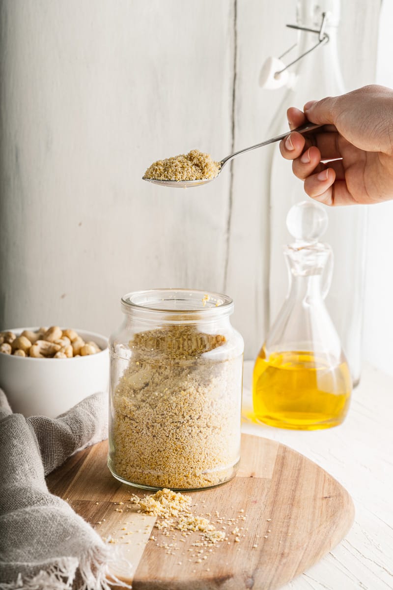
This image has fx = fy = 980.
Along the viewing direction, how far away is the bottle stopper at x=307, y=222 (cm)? 80.2 cm
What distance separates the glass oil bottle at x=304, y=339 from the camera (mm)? 801 mm
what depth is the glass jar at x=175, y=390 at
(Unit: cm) 64.3 cm
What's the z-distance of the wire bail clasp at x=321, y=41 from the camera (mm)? 847 mm
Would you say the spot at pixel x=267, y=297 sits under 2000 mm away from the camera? Yep
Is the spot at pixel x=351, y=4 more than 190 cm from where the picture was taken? Nope
